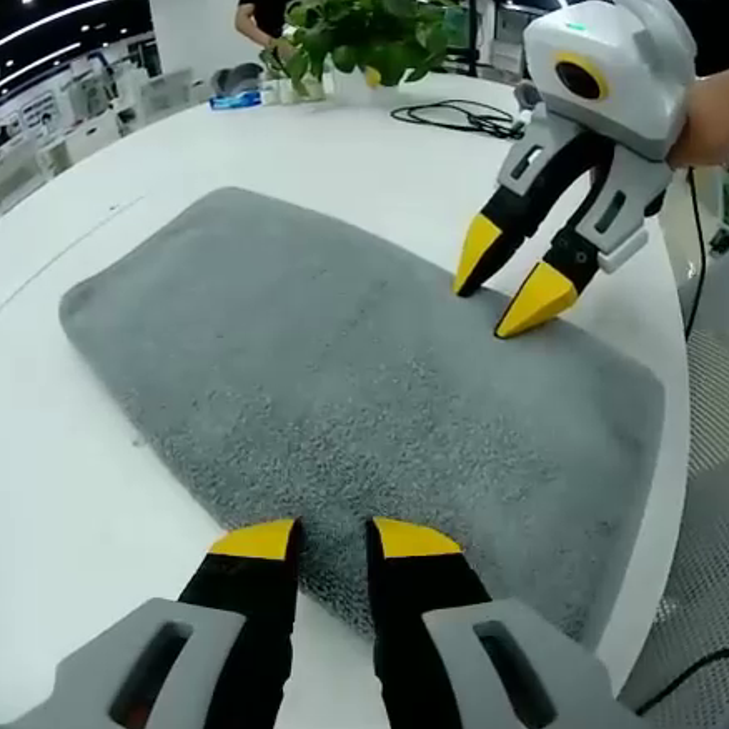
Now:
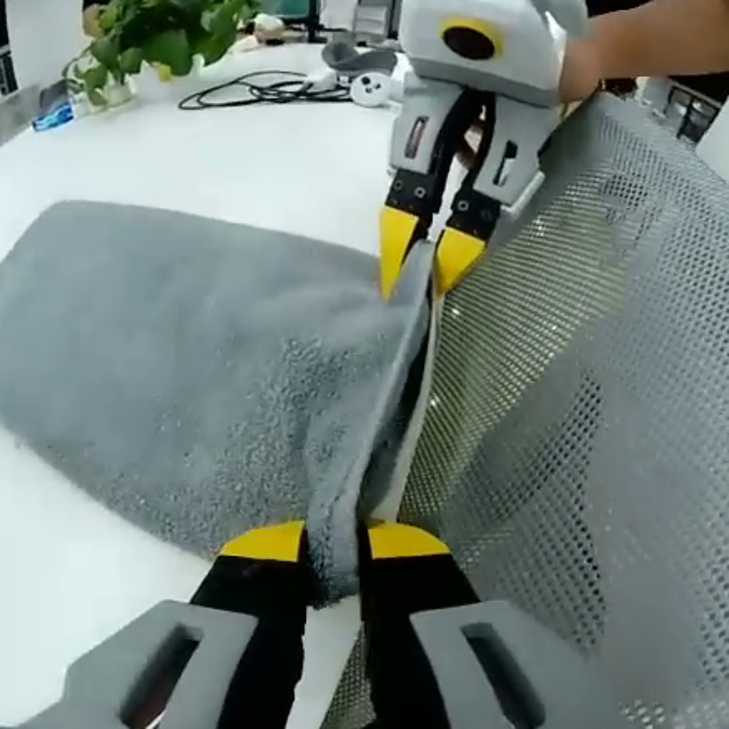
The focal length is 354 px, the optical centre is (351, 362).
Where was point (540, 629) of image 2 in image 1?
on the gripper
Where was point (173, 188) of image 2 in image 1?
[449, 197]
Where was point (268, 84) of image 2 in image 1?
[478, 114]
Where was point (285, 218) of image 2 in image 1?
hidden
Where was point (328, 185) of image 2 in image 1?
hidden
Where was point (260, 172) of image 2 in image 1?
hidden
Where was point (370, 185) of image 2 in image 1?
hidden
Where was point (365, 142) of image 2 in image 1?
hidden
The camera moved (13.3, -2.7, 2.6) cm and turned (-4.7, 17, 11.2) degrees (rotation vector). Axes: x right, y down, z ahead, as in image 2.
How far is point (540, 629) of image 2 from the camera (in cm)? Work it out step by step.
Match in image 1: it moves with the camera, so can't triangulate
Depth ≈ 4.5 cm
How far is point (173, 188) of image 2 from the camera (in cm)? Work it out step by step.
Match in image 1: (449, 197)
Lens distortion: too large to triangulate
Depth ≈ 26.8 cm
